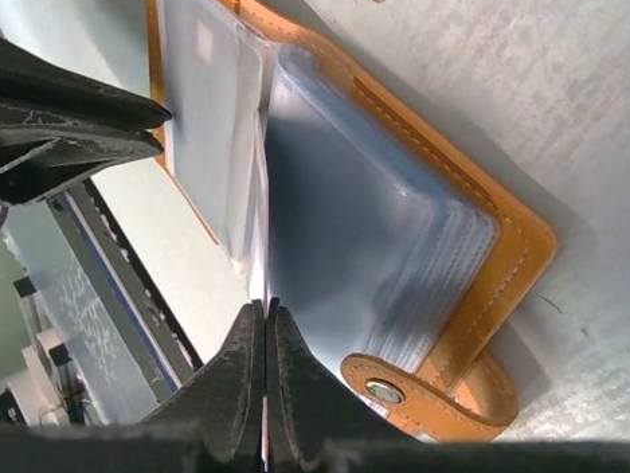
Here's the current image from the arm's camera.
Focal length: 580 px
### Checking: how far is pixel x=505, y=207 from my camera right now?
4.5 inches.

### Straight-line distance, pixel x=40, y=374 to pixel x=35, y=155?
37.7 inches.

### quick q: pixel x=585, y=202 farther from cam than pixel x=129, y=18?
Nope.

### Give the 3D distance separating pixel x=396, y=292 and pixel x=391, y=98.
1.7 inches.

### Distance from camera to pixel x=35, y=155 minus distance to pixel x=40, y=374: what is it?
-32.2 inches.

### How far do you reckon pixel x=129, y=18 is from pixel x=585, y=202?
7.4 inches.

